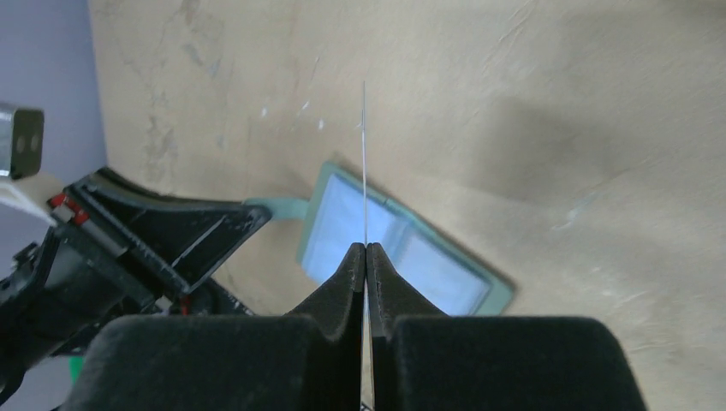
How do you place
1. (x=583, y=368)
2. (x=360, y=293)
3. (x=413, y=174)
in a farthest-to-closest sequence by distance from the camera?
(x=413, y=174) > (x=360, y=293) > (x=583, y=368)

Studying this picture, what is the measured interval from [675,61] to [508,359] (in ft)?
0.606

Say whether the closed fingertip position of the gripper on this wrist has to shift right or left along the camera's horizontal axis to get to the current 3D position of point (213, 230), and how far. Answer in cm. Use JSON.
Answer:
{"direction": "left", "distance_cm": 11.4}

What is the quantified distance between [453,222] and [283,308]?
0.726 feet

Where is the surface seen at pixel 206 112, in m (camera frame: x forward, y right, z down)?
(0.387, -0.171, -0.104)

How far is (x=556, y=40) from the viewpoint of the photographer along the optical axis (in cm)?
17.8

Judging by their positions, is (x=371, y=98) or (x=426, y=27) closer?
(x=426, y=27)

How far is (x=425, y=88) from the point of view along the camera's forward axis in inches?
8.95

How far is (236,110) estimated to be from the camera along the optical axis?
0.354 meters

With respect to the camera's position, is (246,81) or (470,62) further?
(246,81)

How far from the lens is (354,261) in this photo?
0.118m

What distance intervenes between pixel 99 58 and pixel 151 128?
17.5 centimetres

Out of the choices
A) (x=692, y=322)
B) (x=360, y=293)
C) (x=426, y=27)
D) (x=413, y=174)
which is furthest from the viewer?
(x=413, y=174)

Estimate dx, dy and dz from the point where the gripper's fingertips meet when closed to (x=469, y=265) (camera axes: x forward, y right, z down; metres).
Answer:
(0.081, 0.063, 0.018)

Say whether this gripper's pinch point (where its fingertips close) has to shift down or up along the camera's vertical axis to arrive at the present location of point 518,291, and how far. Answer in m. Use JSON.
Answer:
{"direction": "down", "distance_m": 0.032}

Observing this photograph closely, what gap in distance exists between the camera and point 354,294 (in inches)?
3.61

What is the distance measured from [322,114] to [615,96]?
0.624 ft

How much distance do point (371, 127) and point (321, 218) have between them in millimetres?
86

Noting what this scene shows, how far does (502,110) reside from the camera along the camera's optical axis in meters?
0.202

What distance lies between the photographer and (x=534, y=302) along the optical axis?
214 millimetres

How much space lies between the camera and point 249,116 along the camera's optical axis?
13.51 inches

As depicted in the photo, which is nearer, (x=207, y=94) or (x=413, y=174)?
(x=413, y=174)

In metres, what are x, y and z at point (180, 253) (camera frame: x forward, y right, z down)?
(0.263, -0.135, 0.029)

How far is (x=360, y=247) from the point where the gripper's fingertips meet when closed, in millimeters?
13

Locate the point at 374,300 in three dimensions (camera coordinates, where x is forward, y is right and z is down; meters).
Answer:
(0.089, 0.001, 0.021)

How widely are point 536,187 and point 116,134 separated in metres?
0.606

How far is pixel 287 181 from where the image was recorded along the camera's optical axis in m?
0.329
